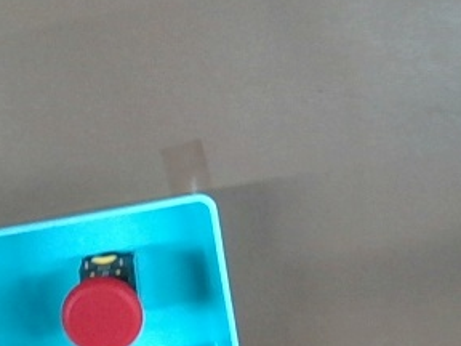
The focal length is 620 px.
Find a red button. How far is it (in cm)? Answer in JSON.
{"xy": [101, 317], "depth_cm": 29.1}
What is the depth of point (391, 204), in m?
0.360
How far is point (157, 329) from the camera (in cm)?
37.5
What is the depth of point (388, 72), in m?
0.345
